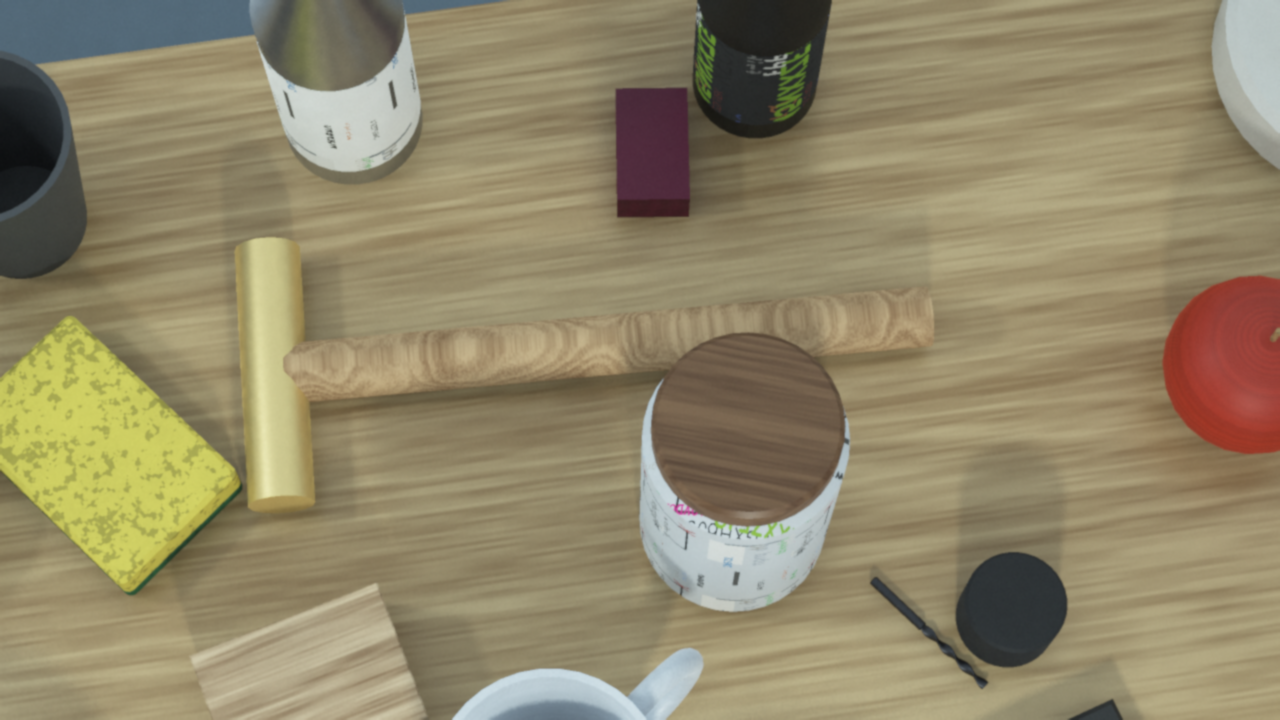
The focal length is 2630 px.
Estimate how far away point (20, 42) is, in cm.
180.0
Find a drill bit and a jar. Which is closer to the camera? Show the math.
Drill bit: pixel (925, 629), depth ~ 105.4 cm
Jar: pixel (741, 470), depth ~ 92.7 cm
Compare the depths: 92.7 < 105.4
Answer: jar
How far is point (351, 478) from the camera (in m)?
1.074
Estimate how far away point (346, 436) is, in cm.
108.0
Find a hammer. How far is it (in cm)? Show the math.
Pixel: (494, 354)
Opposite edges: (241, 376), (933, 340)
Span in pixels = sqrt((933 - 241)**2 + (376 - 340)**2) = 693 px
True span ~ 28.2 cm
Depth = focal length * true span / span in pixels = 2630 * 28.2 / 693 = 107.0 cm
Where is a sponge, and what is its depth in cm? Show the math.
Pixel: (107, 456)
Opposite edges: (12, 367), (189, 540)
Span in pixels = sqrt((189 - 12)**2 + (540 - 367)**2) = 248 px
True span ~ 10.1 cm
Depth = focal length * true span / span in pixels = 2630 * 10.1 / 248 = 107.1 cm
